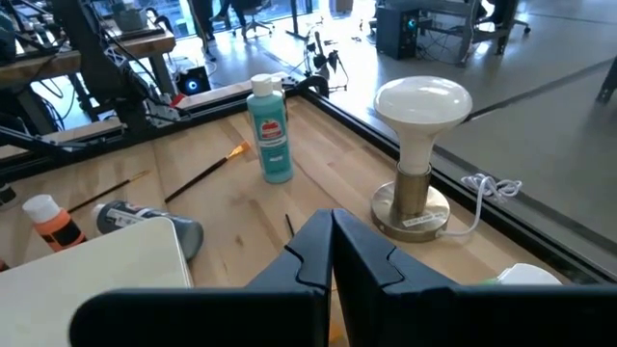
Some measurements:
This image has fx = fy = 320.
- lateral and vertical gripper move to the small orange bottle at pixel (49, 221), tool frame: 30 cm left, then 12 cm down.
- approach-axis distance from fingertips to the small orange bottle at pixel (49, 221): 21 cm.
